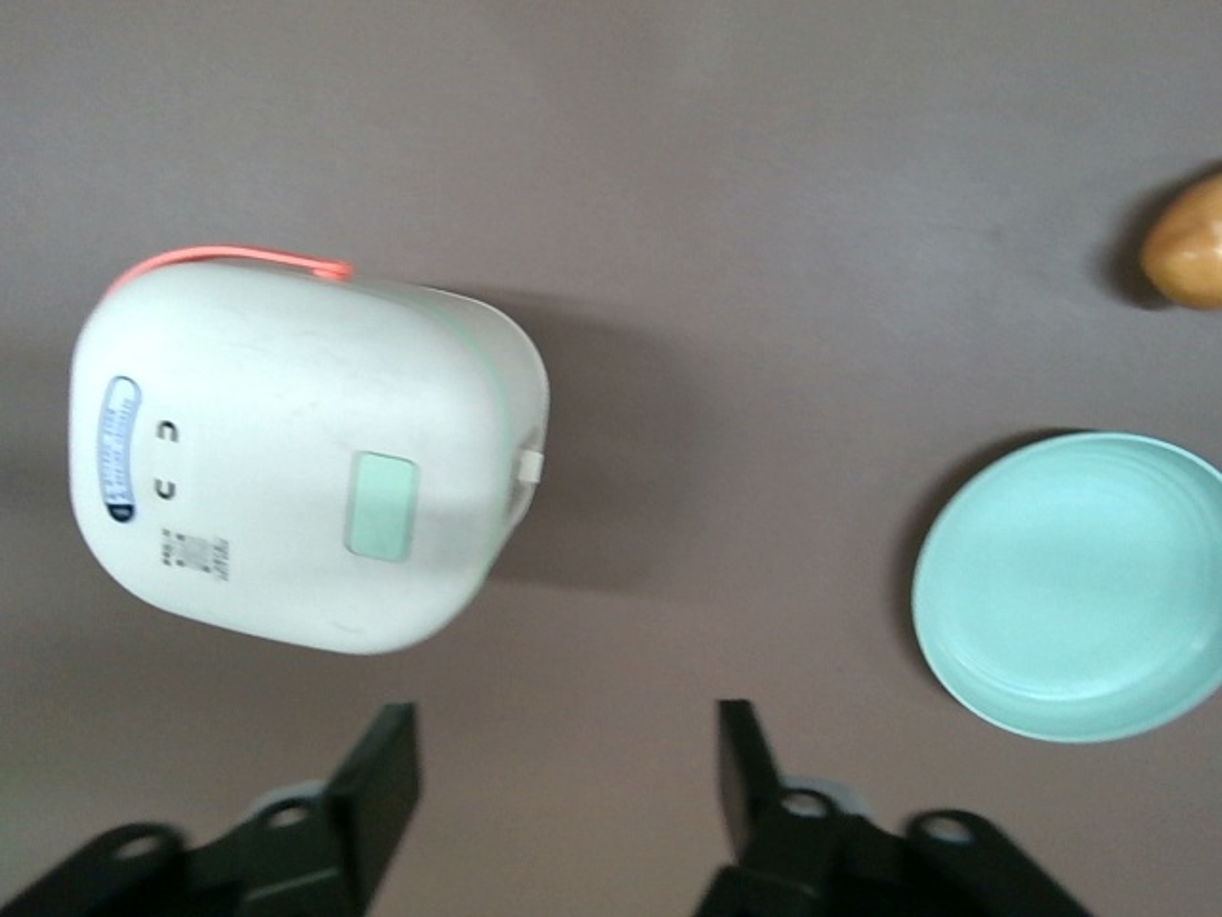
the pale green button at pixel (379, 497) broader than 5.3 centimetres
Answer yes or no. no
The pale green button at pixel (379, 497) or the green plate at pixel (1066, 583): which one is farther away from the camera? the green plate
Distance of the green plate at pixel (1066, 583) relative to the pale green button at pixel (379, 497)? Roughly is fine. 41 centimetres
